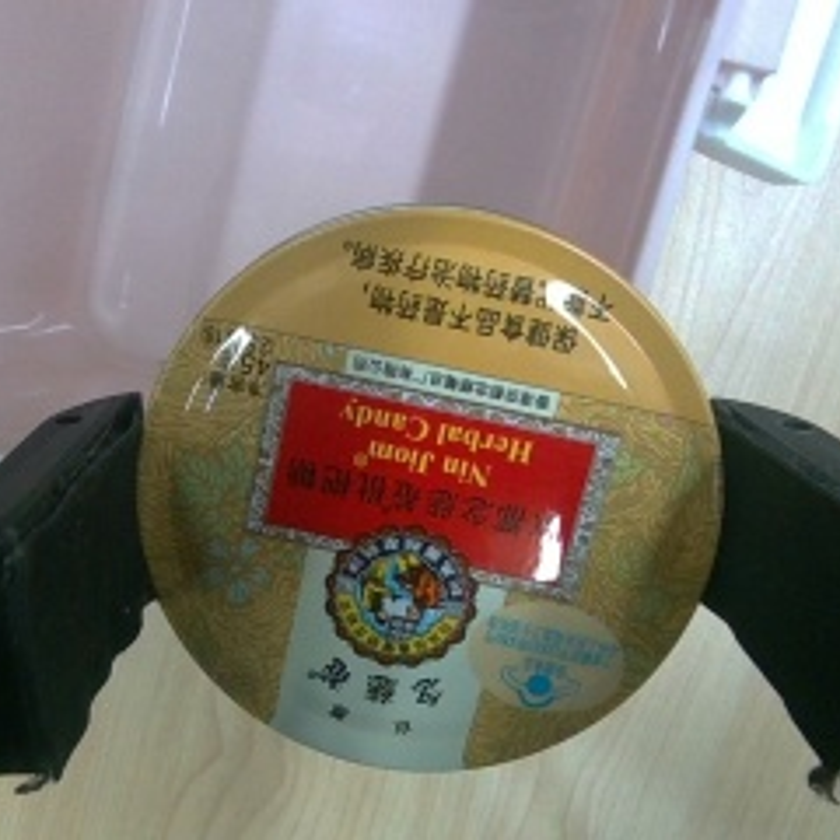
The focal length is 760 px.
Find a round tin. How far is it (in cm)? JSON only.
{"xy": [428, 463], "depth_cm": 8.6}
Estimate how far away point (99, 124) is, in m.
0.24
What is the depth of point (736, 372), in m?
0.24
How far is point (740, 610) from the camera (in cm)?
8.7
